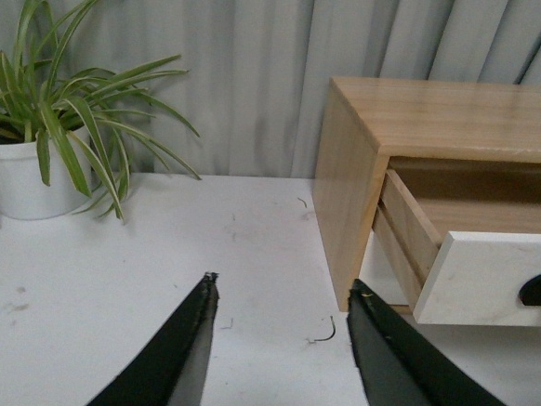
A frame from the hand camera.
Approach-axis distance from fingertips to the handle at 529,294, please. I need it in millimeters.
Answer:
Approx. 104mm.
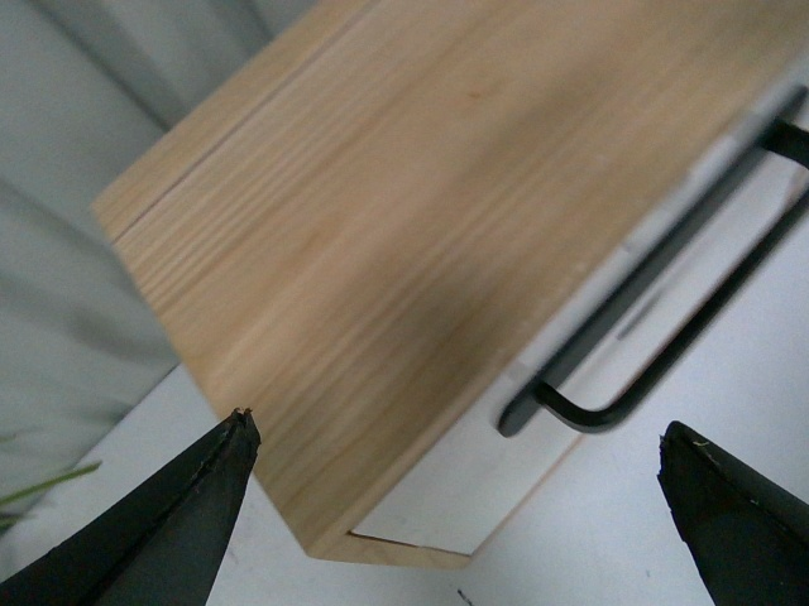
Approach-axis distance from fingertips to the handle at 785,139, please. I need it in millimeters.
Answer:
Approx. 122mm.
